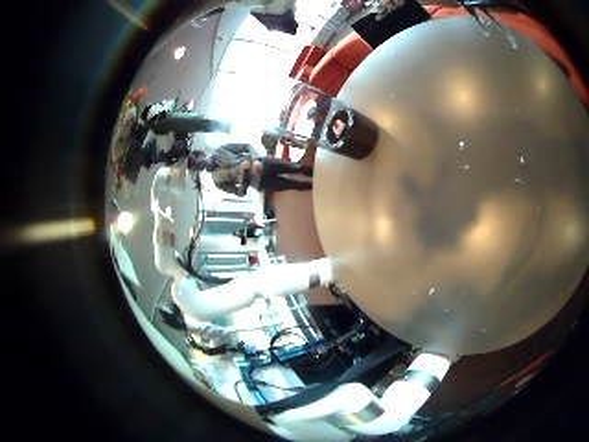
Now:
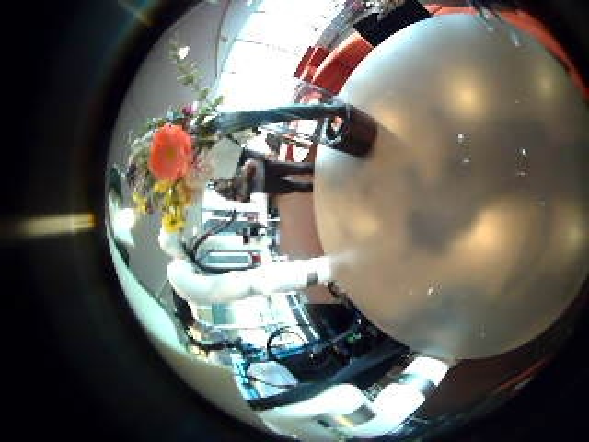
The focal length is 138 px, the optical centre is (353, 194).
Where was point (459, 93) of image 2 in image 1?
[458, 94]
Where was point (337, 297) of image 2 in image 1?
[338, 297]
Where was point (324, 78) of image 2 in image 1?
[321, 78]
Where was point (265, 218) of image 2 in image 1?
[262, 218]
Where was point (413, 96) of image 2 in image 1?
[413, 99]
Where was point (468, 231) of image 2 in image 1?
[467, 231]
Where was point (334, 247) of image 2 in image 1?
[335, 249]
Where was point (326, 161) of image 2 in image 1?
[326, 163]
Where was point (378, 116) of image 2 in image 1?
[378, 120]
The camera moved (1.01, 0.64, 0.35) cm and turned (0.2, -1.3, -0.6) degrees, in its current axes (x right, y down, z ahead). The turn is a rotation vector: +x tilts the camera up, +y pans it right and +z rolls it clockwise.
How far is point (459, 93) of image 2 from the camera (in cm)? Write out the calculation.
In image 1: (458, 94)
Lens distortion: too large to triangulate
Estimated depth: about 17.3 cm
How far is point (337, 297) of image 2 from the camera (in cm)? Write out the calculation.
In image 1: (338, 297)
Lens distortion: too large to triangulate
Estimated depth: about 52.1 cm
